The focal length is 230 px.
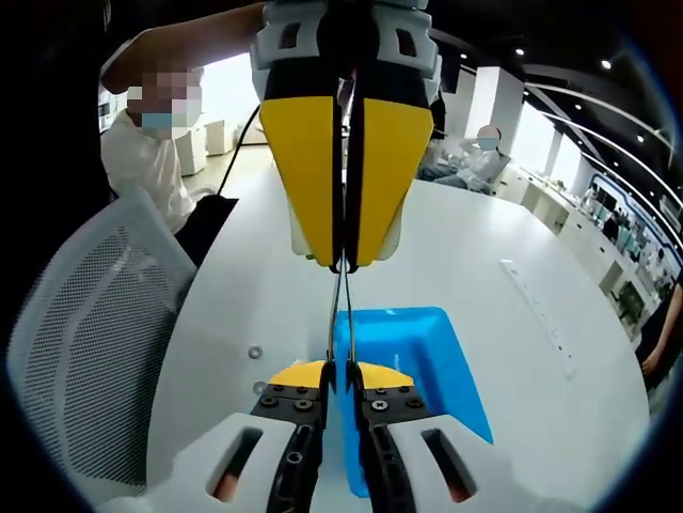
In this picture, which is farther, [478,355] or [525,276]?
[525,276]

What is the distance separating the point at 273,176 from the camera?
607 millimetres

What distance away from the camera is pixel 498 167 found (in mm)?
1615

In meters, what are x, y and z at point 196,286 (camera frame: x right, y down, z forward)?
(-0.207, 0.036, 0.268)

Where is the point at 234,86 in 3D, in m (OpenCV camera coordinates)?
(-1.963, -3.124, 2.757)

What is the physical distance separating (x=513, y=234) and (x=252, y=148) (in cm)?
439.6

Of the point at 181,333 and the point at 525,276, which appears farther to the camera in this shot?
the point at 525,276

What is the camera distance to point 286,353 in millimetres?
221

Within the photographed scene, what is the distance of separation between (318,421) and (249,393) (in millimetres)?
162

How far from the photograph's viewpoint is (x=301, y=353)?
22.4 centimetres

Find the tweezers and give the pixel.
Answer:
(332, 325)

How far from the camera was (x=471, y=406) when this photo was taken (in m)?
0.148

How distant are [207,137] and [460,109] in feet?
14.616

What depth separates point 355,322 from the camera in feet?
0.694

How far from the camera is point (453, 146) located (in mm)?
2838

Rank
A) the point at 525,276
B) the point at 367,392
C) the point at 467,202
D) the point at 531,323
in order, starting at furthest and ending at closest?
1. the point at 467,202
2. the point at 525,276
3. the point at 531,323
4. the point at 367,392

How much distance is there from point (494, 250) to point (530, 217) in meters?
0.588

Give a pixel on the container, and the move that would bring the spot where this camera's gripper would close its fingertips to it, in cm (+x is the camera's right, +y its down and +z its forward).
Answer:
(400,364), offset (5.7, 5.1, 9.7)

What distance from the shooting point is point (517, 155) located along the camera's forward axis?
2.924 m
